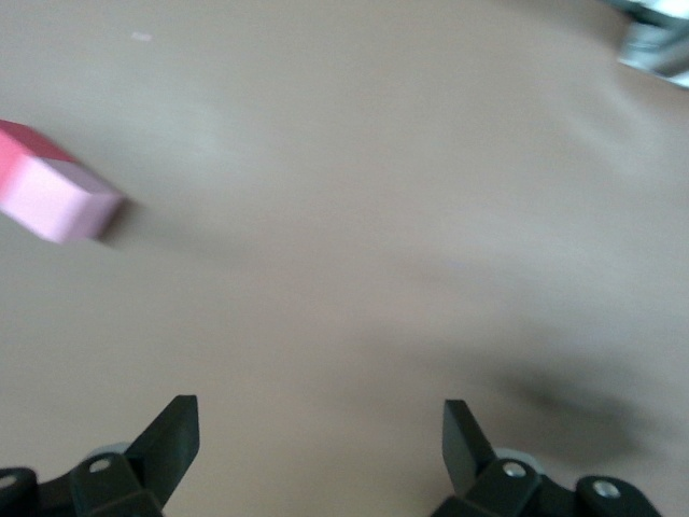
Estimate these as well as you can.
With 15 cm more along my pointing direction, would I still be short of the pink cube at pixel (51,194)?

yes

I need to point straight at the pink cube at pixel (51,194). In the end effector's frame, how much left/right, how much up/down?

left: 11 in, up: 4 in

